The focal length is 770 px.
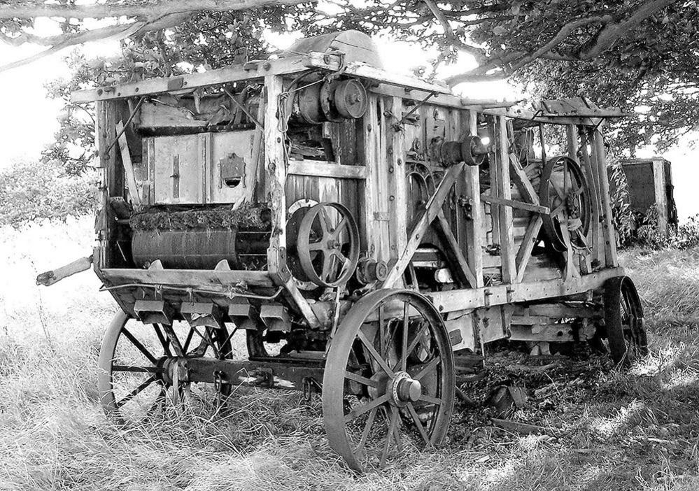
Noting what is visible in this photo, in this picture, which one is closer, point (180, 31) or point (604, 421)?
point (604, 421)

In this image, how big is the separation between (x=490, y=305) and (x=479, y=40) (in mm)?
4000

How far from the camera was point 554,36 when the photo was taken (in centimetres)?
865

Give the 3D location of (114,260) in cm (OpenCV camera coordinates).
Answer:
(-181, 12, 593)

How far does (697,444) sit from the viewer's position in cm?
541

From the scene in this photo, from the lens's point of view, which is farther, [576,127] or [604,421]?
[576,127]

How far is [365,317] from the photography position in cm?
502

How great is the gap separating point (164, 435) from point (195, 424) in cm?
37

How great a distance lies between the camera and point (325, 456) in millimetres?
5273

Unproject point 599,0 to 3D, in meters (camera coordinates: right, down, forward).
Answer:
(2.65, -2.59, 8.14)

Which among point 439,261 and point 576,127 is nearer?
point 439,261

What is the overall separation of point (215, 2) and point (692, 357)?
19.3 ft

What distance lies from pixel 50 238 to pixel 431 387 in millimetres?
11402

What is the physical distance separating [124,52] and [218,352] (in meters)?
2.43

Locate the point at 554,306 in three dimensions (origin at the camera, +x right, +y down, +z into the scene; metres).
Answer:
(2.13, 0.63, 8.01)

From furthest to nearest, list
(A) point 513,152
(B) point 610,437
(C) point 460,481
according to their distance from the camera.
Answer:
(A) point 513,152 > (B) point 610,437 > (C) point 460,481

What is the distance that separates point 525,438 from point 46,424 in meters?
3.56

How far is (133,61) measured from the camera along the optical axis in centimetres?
592

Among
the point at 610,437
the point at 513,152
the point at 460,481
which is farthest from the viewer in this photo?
the point at 513,152

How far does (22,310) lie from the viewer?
9680 mm

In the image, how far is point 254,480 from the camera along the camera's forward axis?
4.68 m

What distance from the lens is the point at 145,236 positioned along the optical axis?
18.8ft

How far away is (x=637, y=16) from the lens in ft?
24.7
